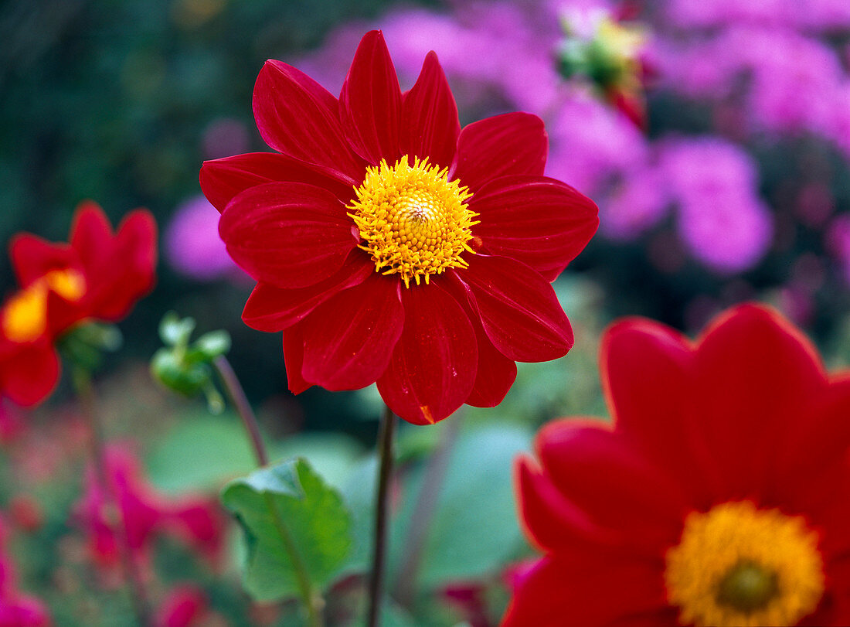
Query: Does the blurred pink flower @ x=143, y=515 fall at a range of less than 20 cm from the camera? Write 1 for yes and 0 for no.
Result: 0
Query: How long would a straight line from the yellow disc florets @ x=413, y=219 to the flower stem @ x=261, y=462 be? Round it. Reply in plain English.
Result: Straight-line distance, the yellow disc florets @ x=413, y=219 to the flower stem @ x=261, y=462: 6 cm.
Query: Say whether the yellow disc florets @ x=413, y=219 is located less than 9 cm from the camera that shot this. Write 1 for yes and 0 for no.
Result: 0
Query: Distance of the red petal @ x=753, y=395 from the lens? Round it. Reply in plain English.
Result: The z-distance from the camera to the red petal @ x=753, y=395 is 22 cm.
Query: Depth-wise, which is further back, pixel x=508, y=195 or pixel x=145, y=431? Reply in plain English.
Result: Of pixel x=508, y=195 and pixel x=145, y=431, the camera is farther from pixel x=145, y=431.
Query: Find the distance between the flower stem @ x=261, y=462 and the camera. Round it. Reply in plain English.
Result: In camera coordinates, the flower stem @ x=261, y=462 has a depth of 24 cm.
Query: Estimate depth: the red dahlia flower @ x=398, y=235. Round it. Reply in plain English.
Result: The estimated depth of the red dahlia flower @ x=398, y=235 from the camera is 21 cm.
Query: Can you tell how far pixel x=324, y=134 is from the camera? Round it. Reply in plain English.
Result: Pixel x=324, y=134 appears at a camera distance of 21 cm.
